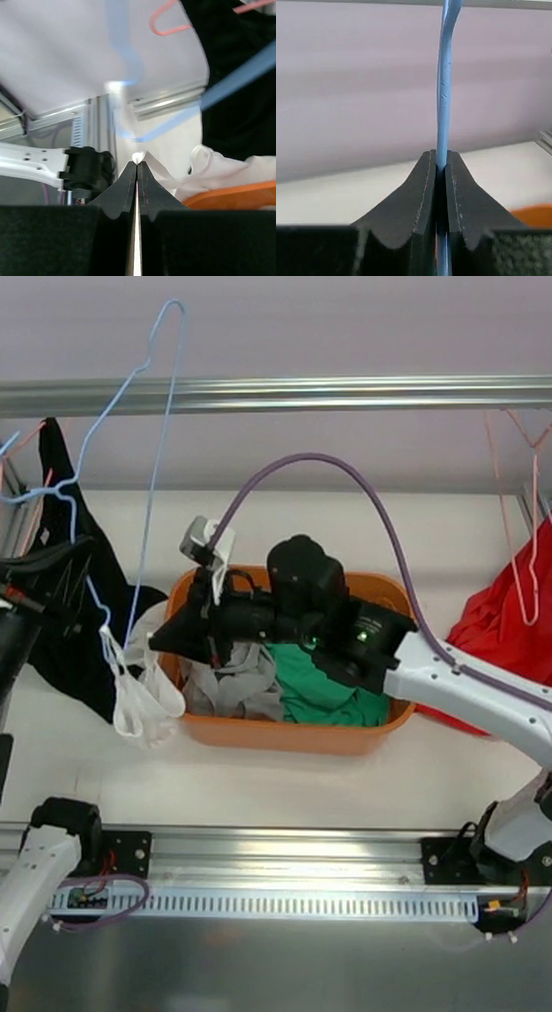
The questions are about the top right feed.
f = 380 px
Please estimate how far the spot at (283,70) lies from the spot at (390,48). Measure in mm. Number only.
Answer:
205
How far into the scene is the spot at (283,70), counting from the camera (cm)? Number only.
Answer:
68.6
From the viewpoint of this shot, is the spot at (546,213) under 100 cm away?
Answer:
yes
